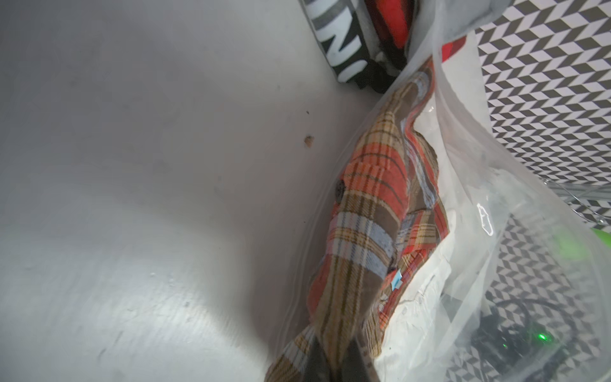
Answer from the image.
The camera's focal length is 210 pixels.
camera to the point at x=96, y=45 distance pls 8.8 centimeters
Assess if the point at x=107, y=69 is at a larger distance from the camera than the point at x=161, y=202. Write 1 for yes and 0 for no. 0
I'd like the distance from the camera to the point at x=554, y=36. 37.4 centimeters
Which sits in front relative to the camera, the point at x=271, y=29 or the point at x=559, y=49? the point at x=271, y=29
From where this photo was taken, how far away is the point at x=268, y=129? 14.4 centimeters
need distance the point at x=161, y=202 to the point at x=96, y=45 6.7 centimeters
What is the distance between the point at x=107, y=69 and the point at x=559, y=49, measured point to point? 64.3 centimeters
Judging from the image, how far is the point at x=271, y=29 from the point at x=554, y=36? 53.6 centimeters
